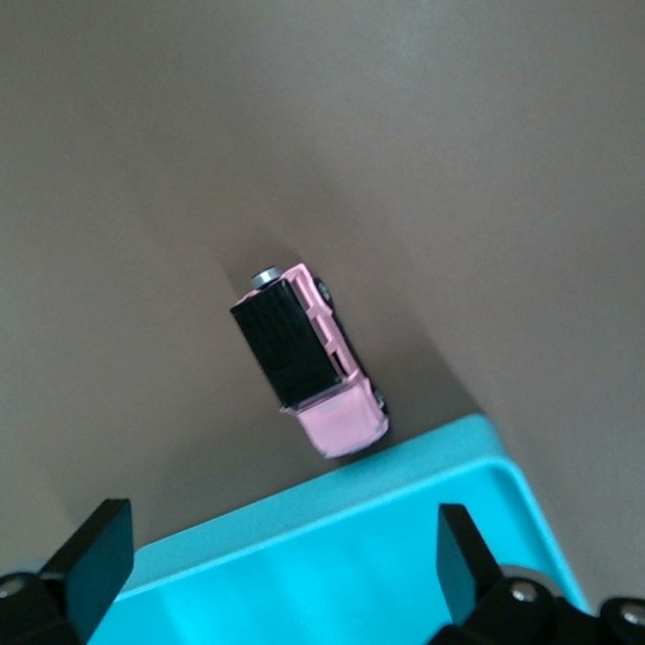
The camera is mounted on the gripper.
which closer to fingertip, the turquoise bin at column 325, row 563 or the pink jeep toy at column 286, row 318

the pink jeep toy

